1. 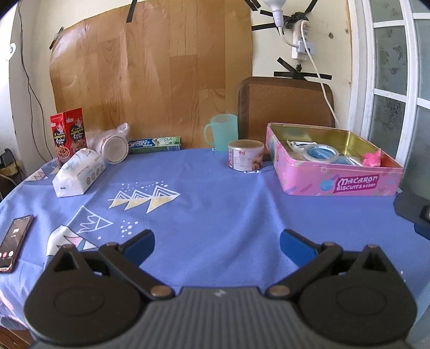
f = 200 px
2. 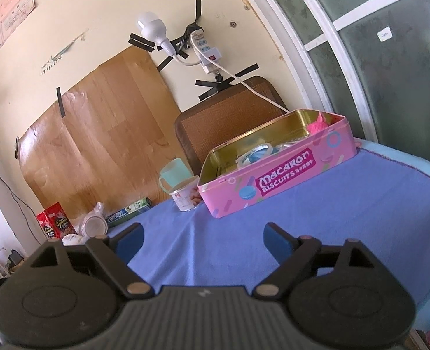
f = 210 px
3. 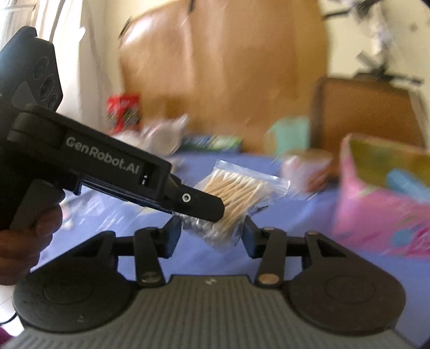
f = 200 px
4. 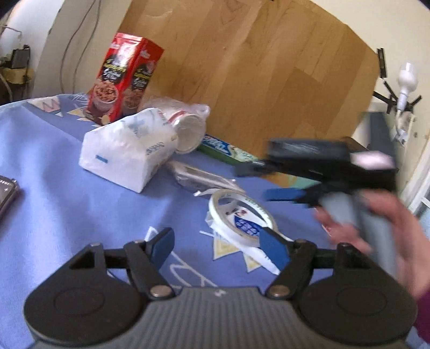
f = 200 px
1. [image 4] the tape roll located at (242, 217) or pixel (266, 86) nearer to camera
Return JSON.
{"estimate": "tape roll located at (242, 217)"}
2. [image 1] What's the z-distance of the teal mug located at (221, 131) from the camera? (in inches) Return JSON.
{"estimate_in": 22.5}
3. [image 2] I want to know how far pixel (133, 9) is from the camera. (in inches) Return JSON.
{"estimate_in": 23.3}
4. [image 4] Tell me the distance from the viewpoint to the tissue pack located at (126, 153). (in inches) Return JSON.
{"estimate_in": 7.5}
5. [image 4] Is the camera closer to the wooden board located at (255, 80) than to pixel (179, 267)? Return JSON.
{"estimate": false}
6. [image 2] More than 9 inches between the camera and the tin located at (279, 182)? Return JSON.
{"estimate": true}
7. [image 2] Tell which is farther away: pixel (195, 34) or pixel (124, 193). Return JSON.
{"estimate": "pixel (124, 193)"}
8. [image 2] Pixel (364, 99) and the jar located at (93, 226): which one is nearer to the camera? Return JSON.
{"estimate": "pixel (364, 99)"}
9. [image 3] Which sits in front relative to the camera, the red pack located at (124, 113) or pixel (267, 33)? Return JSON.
{"estimate": "pixel (267, 33)"}
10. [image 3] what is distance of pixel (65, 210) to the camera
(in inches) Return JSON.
{"estimate_in": 10.7}
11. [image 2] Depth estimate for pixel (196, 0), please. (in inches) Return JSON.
{"estimate_in": 23.6}
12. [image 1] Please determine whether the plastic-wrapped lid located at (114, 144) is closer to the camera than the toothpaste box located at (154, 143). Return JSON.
{"estimate": true}
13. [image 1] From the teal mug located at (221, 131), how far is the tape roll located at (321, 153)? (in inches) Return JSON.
{"estimate_in": 11.2}
